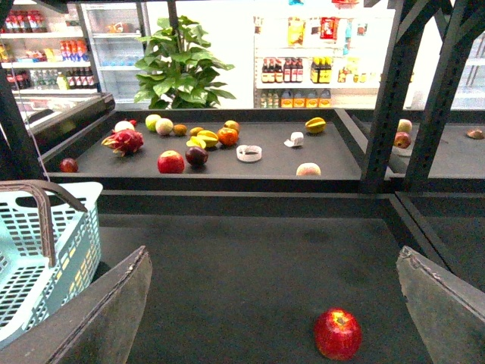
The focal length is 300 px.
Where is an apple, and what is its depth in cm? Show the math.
Pixel: (170, 162)
Endpoints: (158, 161), (183, 161)
Apparent size = 183 - 158 = 25 px
Real size ~ 8.7 cm
Depth = focal length * real size / apparent size = 300 * 8.7 / 25 = 104.4 cm
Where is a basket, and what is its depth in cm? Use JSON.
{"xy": [49, 244], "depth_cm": 43.4}
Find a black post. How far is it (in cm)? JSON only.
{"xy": [467, 22], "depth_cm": 63.4}
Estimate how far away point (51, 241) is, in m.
0.438
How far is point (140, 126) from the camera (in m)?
1.536
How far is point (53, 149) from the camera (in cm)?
109.4
